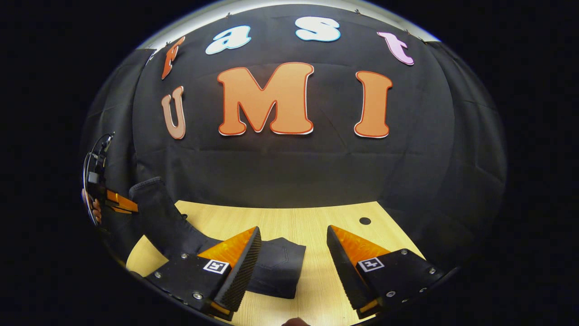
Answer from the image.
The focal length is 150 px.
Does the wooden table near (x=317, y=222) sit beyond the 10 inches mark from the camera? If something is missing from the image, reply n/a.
yes
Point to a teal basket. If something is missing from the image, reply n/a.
n/a
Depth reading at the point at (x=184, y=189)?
Around 25.2 inches.
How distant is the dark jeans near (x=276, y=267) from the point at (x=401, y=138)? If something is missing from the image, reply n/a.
About 28.7 inches apart.
